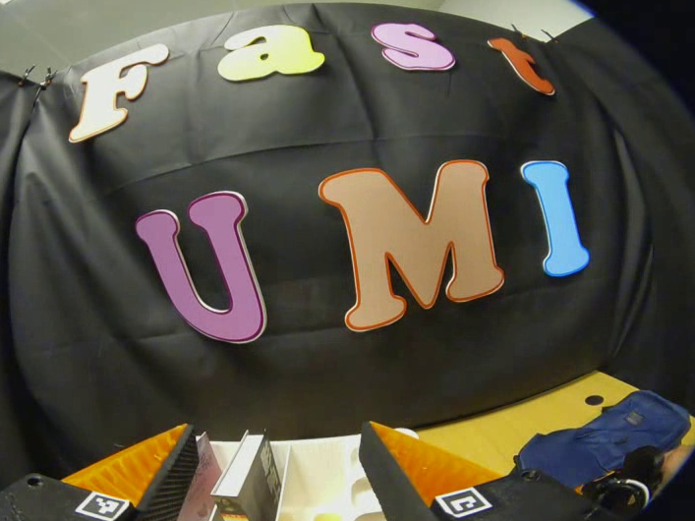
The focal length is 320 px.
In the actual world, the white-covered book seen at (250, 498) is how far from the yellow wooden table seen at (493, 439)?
52.5 cm
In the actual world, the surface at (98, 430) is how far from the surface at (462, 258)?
85.9 cm
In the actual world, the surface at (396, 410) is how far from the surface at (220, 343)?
38.6 cm
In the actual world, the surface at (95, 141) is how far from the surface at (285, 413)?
85.6 cm
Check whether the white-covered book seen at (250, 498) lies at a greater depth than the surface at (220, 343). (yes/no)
No
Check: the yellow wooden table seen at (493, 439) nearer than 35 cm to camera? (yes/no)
No
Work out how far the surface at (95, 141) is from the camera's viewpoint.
54.0 cm
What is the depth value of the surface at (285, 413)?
54.8 cm
